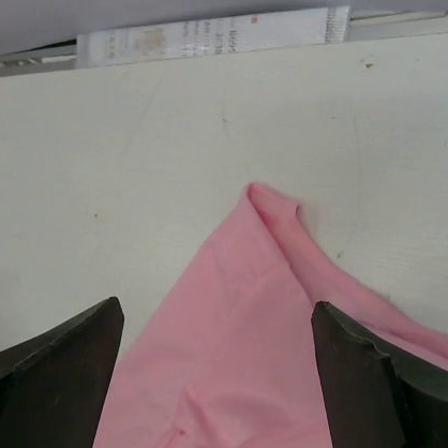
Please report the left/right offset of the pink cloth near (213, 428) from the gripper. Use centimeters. 1.2 cm to the left
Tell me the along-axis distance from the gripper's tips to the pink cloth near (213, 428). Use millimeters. about 42 mm
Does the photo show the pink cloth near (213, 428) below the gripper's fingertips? yes
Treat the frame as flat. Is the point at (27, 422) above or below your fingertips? below
